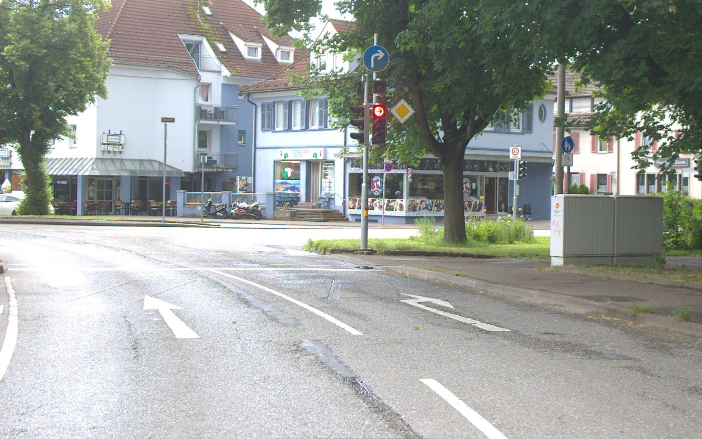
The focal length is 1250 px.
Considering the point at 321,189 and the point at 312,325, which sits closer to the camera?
the point at 312,325

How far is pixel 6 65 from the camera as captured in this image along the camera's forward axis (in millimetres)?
51710

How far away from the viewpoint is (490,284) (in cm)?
1868

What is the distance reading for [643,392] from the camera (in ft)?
30.3

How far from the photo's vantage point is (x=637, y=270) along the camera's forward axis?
21.0 metres

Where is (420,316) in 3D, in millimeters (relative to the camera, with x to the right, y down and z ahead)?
(845, 1187, 14816)

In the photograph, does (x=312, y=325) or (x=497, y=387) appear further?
(x=312, y=325)

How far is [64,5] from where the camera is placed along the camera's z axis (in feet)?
171

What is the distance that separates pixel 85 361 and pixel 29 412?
2.60 metres

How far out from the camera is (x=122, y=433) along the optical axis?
25.8ft

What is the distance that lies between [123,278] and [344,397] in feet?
37.2

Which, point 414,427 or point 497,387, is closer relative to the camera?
point 414,427

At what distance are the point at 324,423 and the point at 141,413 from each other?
1313mm

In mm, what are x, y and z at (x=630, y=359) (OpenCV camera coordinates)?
(2479, 1266, 11025)

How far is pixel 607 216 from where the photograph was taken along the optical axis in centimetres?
2246

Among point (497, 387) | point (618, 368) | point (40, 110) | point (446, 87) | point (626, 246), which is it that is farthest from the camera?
point (40, 110)

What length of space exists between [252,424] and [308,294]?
31.0 feet

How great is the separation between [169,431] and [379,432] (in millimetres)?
1325

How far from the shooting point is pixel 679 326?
42.5 ft

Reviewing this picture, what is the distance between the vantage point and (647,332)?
13.1m

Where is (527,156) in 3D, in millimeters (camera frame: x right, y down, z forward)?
(8595, -2768, 60070)

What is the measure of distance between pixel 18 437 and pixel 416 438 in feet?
8.13

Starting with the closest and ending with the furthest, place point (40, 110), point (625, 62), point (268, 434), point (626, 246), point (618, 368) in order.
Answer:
point (268, 434) < point (618, 368) < point (625, 62) < point (626, 246) < point (40, 110)
